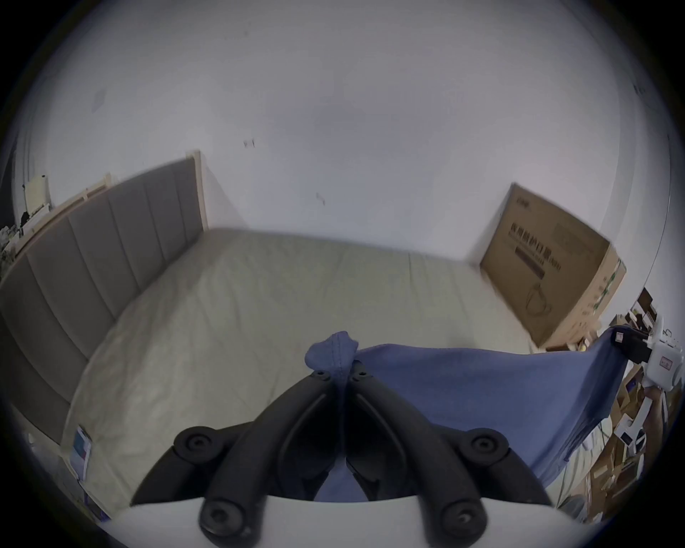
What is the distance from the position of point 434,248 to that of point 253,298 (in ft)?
2.834

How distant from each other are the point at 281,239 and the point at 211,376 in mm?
632

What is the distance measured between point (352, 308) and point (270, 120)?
0.790 metres

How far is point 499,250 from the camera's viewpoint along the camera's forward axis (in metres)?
0.849

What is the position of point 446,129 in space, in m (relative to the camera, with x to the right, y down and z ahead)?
(0.428, -0.603, 0.629)

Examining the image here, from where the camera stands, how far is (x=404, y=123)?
2.084 feet

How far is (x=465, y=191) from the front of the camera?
78.4 cm

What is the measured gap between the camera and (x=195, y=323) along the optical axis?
43.3 cm

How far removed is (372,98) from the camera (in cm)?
58.0

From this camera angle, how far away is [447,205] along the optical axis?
0.834 meters

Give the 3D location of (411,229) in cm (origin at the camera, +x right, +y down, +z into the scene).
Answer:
(32.4, -21.6, 91.4)

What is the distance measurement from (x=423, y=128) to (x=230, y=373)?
3.353 ft

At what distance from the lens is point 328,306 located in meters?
0.571

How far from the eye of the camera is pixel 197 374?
12.98 inches

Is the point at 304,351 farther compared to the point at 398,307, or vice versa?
the point at 398,307

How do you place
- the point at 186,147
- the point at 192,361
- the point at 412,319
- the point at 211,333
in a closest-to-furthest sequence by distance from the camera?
1. the point at 192,361
2. the point at 211,333
3. the point at 412,319
4. the point at 186,147

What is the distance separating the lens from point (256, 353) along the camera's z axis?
1.347 ft

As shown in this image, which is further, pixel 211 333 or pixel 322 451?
pixel 211 333

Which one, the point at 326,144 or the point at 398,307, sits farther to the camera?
the point at 326,144

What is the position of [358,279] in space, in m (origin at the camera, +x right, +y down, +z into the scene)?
(0.055, 0.017, 0.694)

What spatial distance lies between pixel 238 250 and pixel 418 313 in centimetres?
69.4

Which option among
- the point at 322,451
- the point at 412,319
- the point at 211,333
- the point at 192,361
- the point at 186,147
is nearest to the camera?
the point at 322,451

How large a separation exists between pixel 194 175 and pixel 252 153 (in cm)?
29.0
